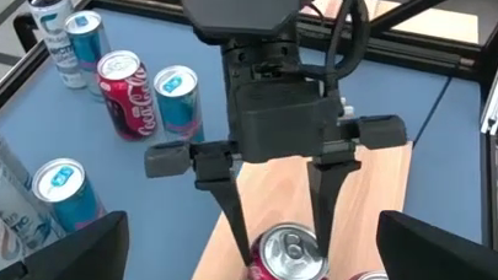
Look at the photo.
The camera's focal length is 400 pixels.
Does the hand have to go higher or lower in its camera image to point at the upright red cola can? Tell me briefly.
Down, in the camera frame.

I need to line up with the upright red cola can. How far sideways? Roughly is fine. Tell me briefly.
From here, 42 millimeters right.

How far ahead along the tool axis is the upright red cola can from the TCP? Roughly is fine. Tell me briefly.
151 millimeters more.

